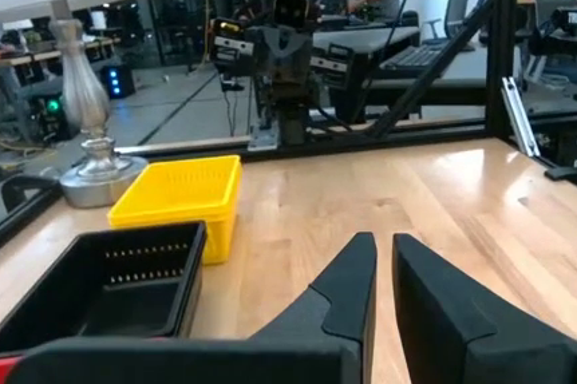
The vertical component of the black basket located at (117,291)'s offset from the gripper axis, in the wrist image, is 17.3 cm down.
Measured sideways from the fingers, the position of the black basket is 21.4 cm left.
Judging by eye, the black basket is 39.4 cm from the camera.
